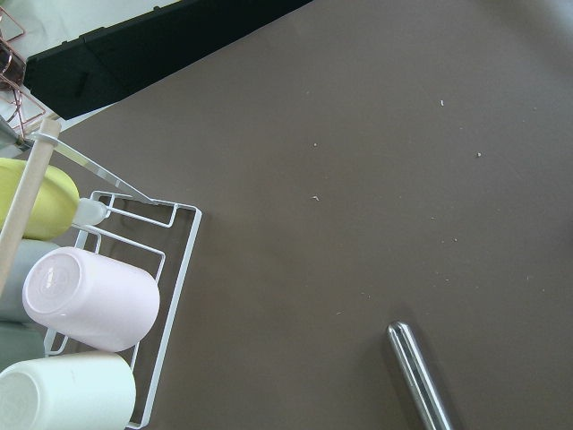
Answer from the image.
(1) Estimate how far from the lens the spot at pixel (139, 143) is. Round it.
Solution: 0.50 m
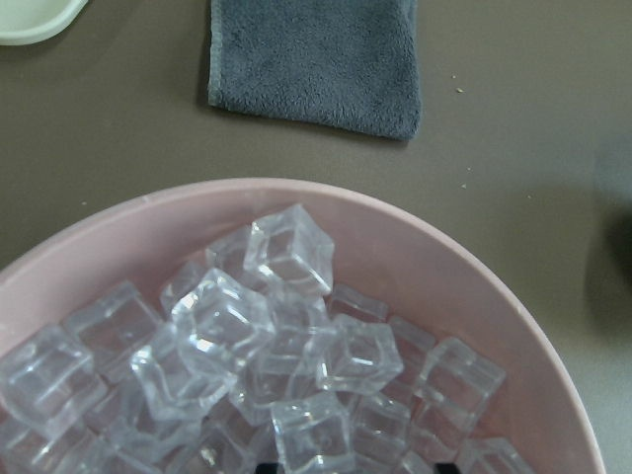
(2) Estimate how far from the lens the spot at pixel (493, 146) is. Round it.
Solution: 0.30 m
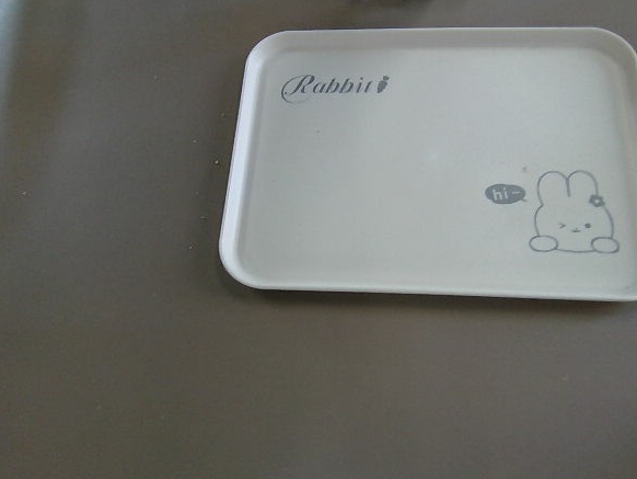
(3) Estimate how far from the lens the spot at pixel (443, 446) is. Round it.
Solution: 0.31 m
